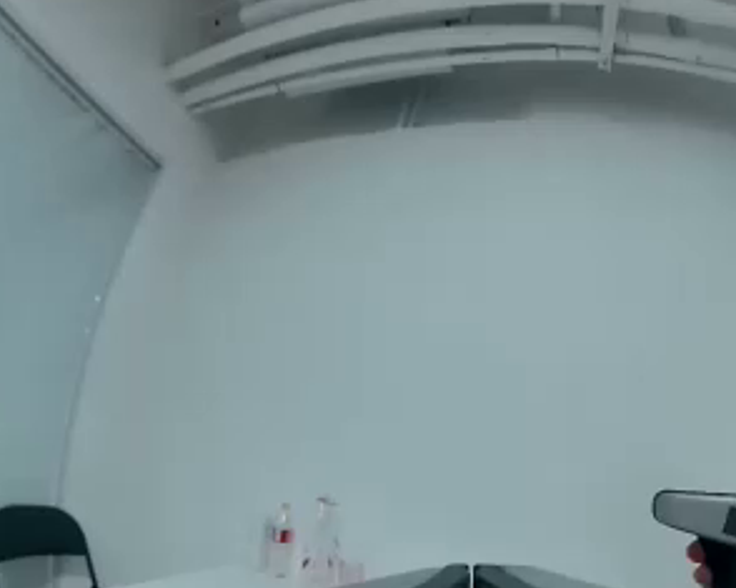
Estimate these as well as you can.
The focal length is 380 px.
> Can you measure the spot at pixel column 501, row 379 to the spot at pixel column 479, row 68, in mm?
1710 mm
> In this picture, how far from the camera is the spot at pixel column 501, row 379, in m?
1.099 m
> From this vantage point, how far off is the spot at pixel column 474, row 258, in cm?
134.4 cm
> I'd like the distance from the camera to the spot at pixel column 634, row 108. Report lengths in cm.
144.5 cm
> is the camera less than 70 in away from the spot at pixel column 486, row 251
yes
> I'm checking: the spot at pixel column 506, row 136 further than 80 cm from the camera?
yes
